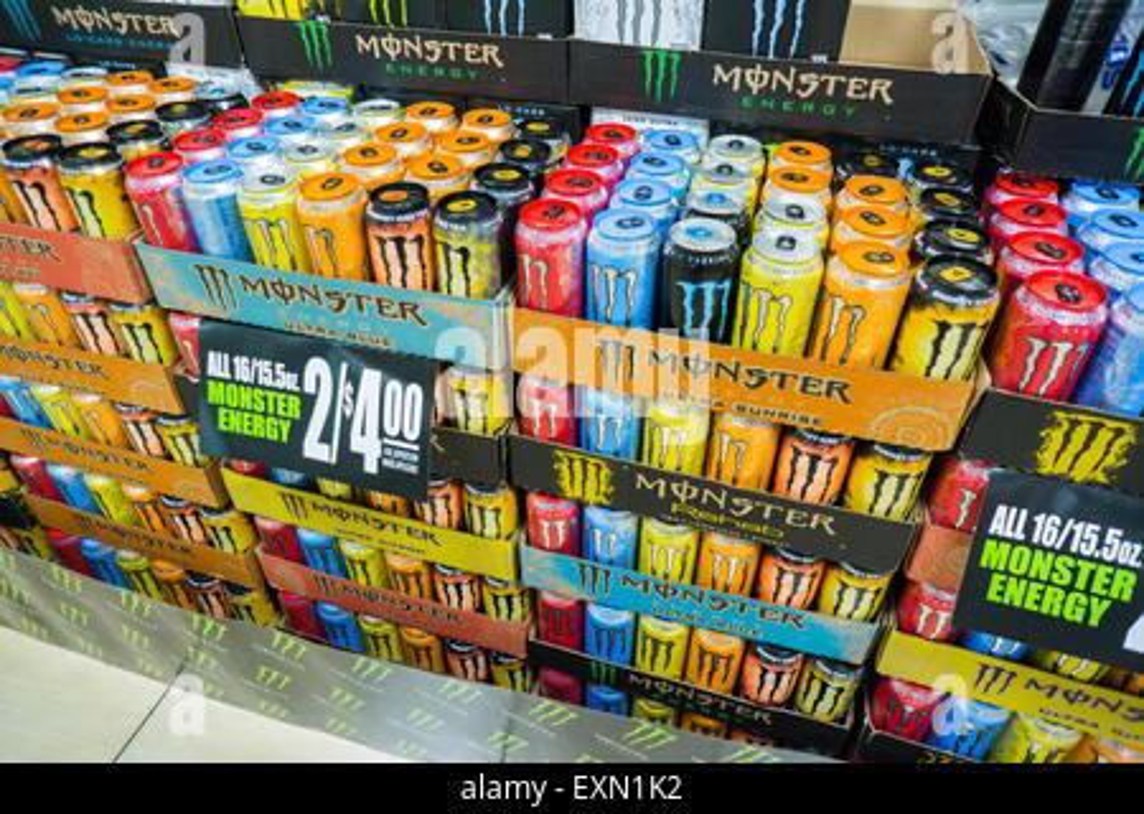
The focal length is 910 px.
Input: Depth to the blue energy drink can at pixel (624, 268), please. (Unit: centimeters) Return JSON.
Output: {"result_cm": 80.9}
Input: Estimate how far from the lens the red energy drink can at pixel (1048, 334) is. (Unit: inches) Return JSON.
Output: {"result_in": 29.4}
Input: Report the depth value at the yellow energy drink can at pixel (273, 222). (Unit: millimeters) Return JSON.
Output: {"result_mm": 876}
